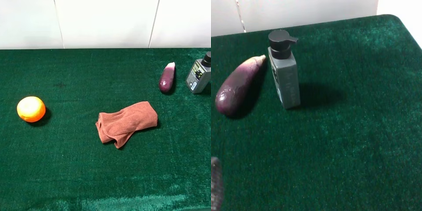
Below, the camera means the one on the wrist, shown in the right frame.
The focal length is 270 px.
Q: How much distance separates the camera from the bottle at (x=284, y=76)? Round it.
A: 17 in
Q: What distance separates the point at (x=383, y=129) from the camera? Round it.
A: 18 in
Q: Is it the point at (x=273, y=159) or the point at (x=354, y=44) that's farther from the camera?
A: the point at (x=354, y=44)
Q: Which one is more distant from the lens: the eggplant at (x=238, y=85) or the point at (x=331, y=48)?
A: the point at (x=331, y=48)
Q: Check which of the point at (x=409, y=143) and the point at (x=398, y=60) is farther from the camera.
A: the point at (x=398, y=60)
